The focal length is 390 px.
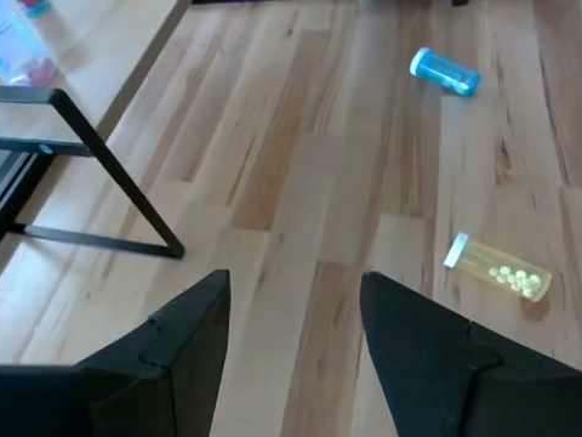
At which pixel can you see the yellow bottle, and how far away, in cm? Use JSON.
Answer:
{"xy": [497, 271], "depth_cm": 29.0}

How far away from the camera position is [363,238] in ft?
1.054

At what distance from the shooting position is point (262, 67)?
18.16 inches

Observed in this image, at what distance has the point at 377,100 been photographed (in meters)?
0.403

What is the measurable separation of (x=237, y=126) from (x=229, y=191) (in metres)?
0.085

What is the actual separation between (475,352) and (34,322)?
1.198ft

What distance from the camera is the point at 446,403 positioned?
6.8cm

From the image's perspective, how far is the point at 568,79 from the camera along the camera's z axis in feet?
1.247

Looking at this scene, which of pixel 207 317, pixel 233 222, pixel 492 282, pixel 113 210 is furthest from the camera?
pixel 113 210

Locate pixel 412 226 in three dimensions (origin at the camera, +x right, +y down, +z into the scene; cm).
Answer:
(9.7, 0.6, 32.0)

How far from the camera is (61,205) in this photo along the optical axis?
39.0 cm

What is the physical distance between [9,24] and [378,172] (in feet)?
0.960

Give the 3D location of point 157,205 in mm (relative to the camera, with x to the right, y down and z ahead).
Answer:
(-129, -12, 371)

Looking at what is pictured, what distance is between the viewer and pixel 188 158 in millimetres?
399

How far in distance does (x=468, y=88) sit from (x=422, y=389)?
36.8cm

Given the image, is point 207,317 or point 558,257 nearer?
point 207,317

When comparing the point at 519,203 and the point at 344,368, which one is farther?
the point at 519,203

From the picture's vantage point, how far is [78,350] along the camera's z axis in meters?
0.302
